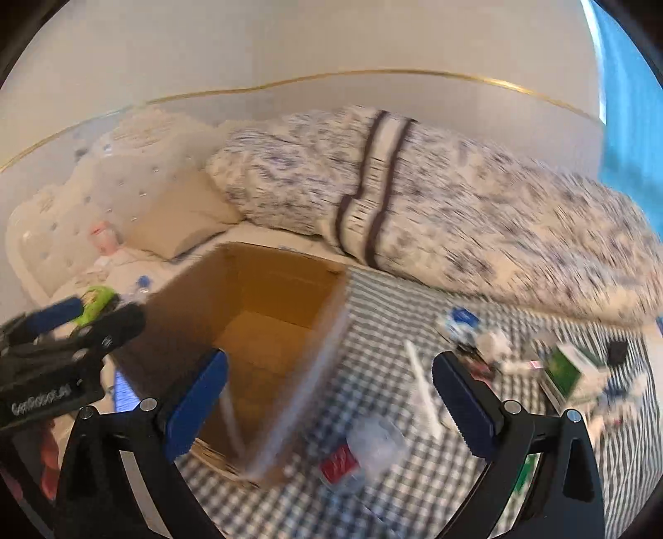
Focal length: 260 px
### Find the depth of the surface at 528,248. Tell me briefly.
From where the picture was taken, the surface at 528,248 is about 45 centimetres away.

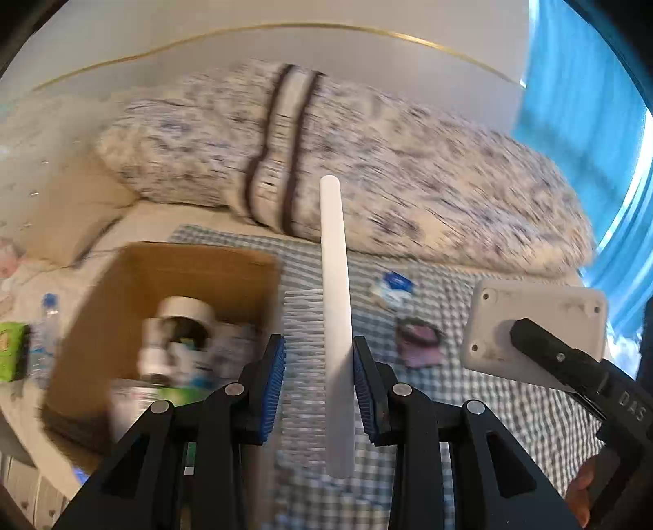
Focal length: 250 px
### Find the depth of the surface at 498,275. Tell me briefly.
From where the picture was taken, the surface at 498,275 is about 48 centimetres away.

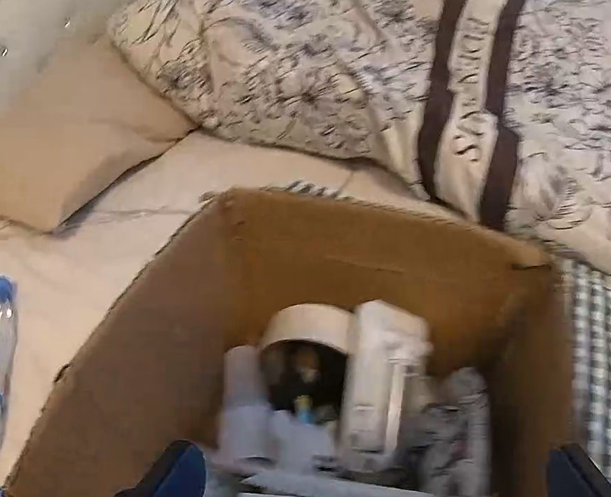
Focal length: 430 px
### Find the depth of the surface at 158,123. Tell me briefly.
From where the picture was taken, the surface at 158,123 is about 67 centimetres away.

